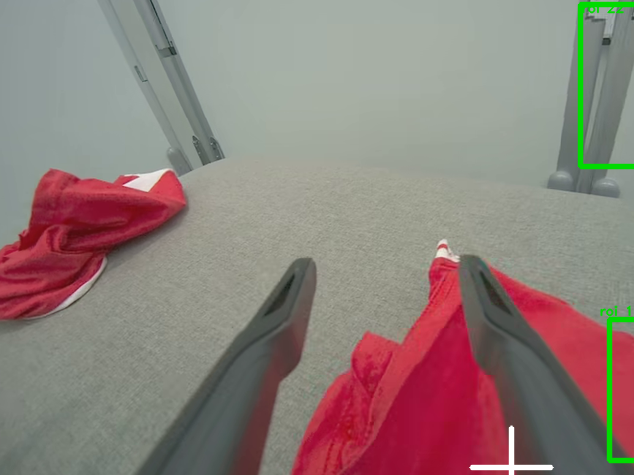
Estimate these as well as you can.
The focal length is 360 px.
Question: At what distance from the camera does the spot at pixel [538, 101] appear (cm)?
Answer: 53.3 cm

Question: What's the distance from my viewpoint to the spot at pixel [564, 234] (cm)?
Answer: 26.0 cm

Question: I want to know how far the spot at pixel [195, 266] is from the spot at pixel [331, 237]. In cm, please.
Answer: 12.8 cm

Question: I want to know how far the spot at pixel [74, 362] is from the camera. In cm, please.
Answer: 29.8 cm

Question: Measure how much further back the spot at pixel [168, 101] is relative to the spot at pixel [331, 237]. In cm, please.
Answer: 80.0 cm

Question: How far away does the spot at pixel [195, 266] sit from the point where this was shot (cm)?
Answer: 35.2 cm

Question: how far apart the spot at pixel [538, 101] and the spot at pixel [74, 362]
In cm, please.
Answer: 66.4 cm

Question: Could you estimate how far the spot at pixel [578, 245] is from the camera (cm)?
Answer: 24.4 cm

